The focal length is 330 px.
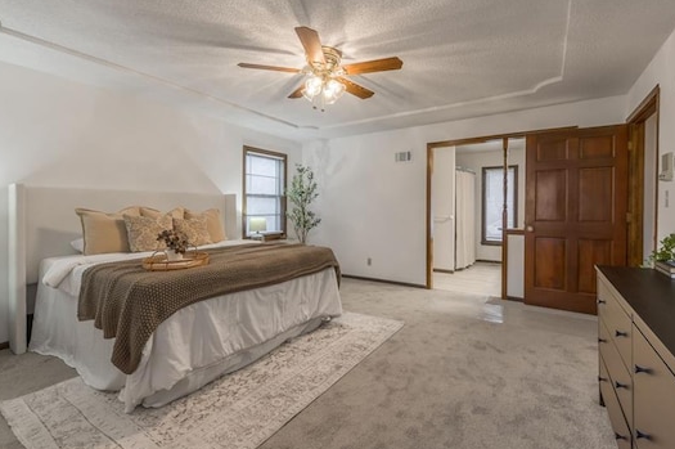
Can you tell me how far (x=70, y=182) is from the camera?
3357 millimetres

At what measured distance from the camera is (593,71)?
3.02 metres

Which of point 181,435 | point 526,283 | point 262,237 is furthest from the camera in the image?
point 262,237

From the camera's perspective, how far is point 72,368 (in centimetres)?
261

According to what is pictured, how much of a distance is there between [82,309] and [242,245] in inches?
63.3

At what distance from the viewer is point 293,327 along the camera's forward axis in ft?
10.2

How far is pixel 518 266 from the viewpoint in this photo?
4.39m

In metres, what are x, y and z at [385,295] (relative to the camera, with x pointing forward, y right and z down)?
(4.75, 0.67, 0.98)

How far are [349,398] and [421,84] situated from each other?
116 inches

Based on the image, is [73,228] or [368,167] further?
[368,167]

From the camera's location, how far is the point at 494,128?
14.7 feet

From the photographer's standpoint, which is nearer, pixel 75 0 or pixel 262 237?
pixel 75 0

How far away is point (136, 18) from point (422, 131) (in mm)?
3895

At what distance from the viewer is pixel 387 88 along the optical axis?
11.6 feet

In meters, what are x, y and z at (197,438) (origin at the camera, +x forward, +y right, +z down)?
(1.85, -0.74, 1.12)

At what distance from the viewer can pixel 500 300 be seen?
14.6ft

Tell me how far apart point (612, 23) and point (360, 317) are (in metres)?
3.31

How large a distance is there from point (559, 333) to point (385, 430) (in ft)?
7.62

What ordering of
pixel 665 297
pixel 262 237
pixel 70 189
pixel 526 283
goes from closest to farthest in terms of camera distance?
pixel 665 297 → pixel 70 189 → pixel 526 283 → pixel 262 237

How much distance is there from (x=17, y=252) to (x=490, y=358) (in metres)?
4.02

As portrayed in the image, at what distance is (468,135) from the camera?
15.3 ft

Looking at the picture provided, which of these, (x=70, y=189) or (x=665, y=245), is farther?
(x=70, y=189)

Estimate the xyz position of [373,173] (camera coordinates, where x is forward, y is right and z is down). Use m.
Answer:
(5.54, 0.61, -0.88)
